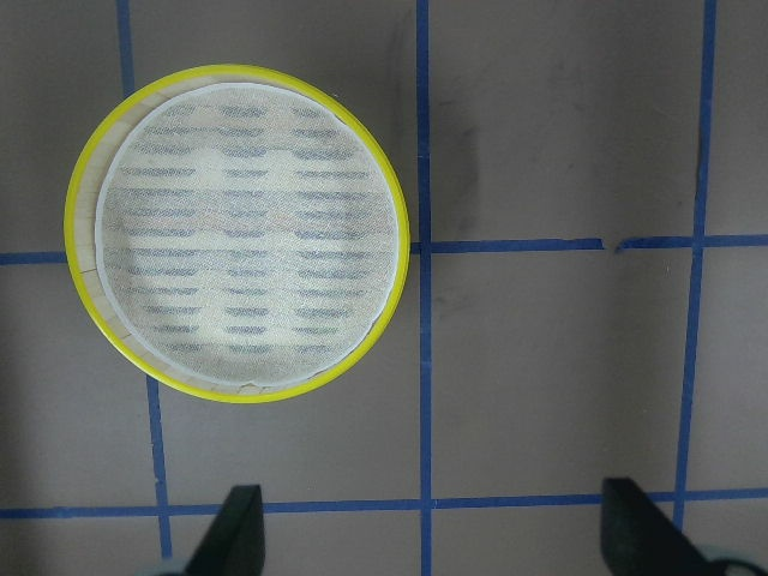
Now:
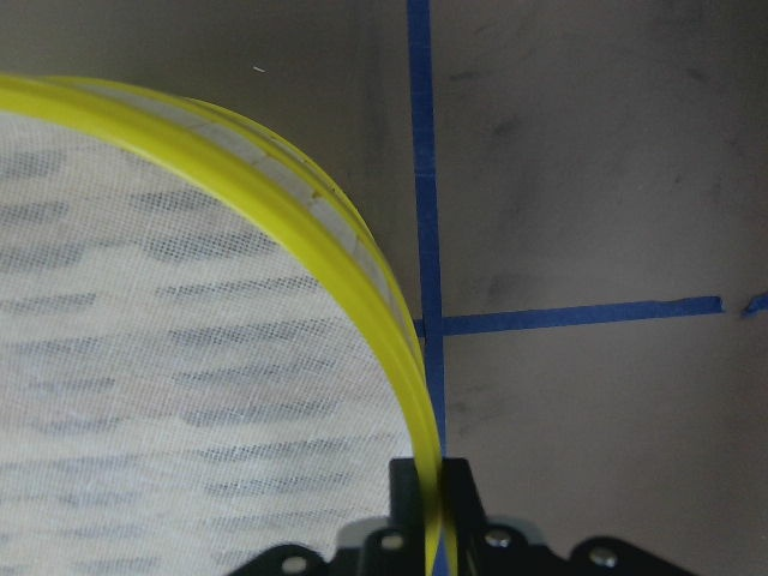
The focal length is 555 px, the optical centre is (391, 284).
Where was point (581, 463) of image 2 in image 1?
[517, 345]
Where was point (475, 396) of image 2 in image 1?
[450, 294]
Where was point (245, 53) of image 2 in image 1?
[329, 86]
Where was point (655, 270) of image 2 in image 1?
[559, 220]
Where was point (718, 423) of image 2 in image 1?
[605, 323]
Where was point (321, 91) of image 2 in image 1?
[368, 108]
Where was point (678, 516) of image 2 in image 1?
[583, 389]
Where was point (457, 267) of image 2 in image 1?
[441, 211]
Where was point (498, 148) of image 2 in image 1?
[465, 143]
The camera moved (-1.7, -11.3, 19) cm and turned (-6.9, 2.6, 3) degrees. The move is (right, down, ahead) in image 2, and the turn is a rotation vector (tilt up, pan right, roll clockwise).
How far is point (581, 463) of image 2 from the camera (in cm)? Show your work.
Same point in image 1: (517, 345)
Lens distortion: small
Without the rotation = (517, 345) rotated by (6.9, -2.6, -3) degrees = (491, 272)
Shift in y = 272 - 463 = -191 px
Pixels from centre = 272 - 284 = -12 px
Depth = (focal length * move down - pixels from centre * move ahead) / shift = (555 * (-11.3) - (-12) * 19) / (-191) = (-6271.5 - (-228)) / (-191) = -6043.5 / (-191) = 31.6 cm
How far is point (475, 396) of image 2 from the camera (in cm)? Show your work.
Same point in image 1: (450, 294)
Lens distortion: small
Without the rotation = (450, 294) rotated by (6.9, -2.6, -3) degrees = (424, 225)
Shift in y = 225 - 396 = -171 px
Pixels from centre = 225 - 284 = -59 px
Depth = (focal length * move down - pixels from centre * move ahead) / shift = (555 * (-11.3) - (-59) * 19) / (-171) = (-6271.5 - (-1121)) / (-171) = -5150.5 / (-171) = 30.1 cm
